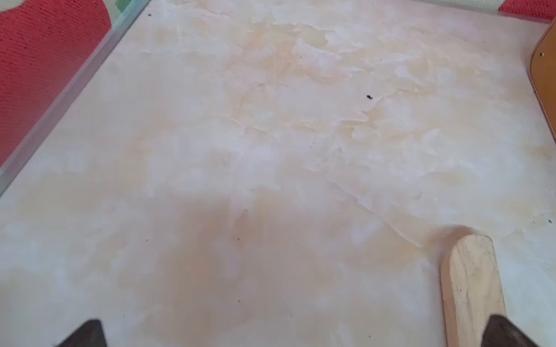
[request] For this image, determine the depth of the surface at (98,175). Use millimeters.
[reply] 263 mm.
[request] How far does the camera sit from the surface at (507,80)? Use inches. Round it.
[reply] 12 in.
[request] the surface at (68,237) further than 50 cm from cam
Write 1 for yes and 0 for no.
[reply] 0
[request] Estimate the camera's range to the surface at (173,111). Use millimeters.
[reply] 292 mm.
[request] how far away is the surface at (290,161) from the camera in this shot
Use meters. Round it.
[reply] 0.27 m.
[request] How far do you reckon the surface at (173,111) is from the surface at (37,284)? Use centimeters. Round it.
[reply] 14 cm.
